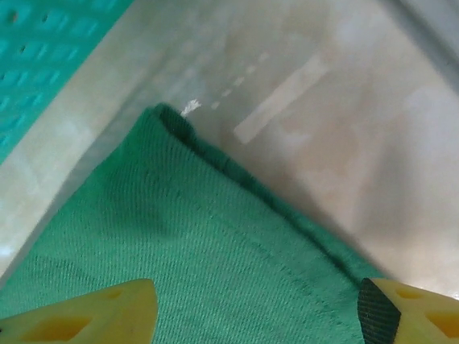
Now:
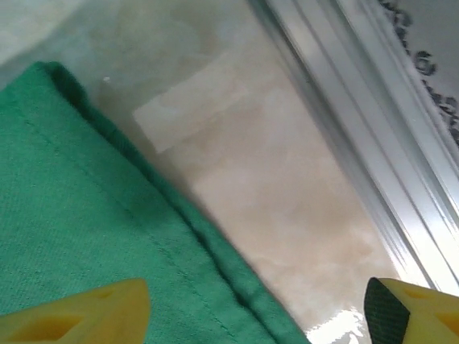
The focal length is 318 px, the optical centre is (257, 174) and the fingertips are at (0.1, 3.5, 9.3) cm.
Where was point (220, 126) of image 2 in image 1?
[357, 144]
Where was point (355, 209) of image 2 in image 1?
out of view
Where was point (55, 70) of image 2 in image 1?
[162, 111]
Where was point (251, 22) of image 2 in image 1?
[378, 15]
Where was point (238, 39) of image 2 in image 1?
[366, 40]
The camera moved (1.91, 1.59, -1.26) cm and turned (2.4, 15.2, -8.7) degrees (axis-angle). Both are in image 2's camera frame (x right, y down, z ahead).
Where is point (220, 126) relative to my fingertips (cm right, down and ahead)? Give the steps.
In image 1: (357, 144)
Lens distortion: small
Corrected for the turn = (357, 144) rotated by (-2.4, -15.2, 8.7) degrees = (272, 167)
Parallax in x = 272 − 220 = 52 px
Pixels from centre = 272 − 257 = 15 px
Depth = (focal length × move right − pixels from centre × move ahead) ÷ parallax = (318 × 1.91 − 15 × (-1.26)) ÷ 52 = (607.38 − (-18.9)) ÷ 52 = 626.28 ÷ 52 = 12.0 cm
Right of the camera = (x − centre x) × depth ÷ focal length = (220 − 257) × 12.0 ÷ 318 = -1.4 cm
Down from the camera = (y − centre y) × depth ÷ focal length = (126 − 174) × 12.0 ÷ 318 = -1.8 cm
Offset = (right, down, depth) − fingertips = (-1.4, -1.8, 12.0) − (0.1, 3.5, 9.3) = (-1.5, -5.3, 2.7) cm
Between the fingers? no
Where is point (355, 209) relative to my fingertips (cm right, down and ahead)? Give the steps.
In image 1: out of view, so can't triangulate
Estimated depth ≈ 12.6 cm
Right of the camera = (x − centre x) × depth ÷ focal length = (355 − 257) × 12.6 ÷ 318 = 3.9 cm
Down from the camera = (y − centre y) × depth ÷ focal length = (209 − 174) × 12.6 ÷ 318 = 1.4 cm
Offset = (right, down, depth) − fingertips = (3.9, 1.4, 12.6) − (0.1, 3.5, 9.3) = (3.8, -2.1, 3.3) cm
Between the fingers? no
